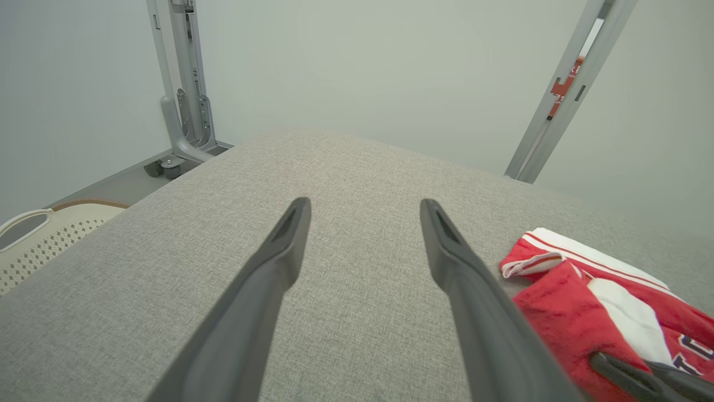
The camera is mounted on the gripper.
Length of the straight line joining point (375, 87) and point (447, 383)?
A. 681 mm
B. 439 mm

A. 681 mm

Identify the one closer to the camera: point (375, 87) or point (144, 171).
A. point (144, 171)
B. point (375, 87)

B. point (375, 87)

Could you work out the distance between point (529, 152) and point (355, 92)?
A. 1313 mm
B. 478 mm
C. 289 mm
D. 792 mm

B. 478 mm

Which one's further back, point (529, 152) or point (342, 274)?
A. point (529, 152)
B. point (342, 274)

A. point (529, 152)

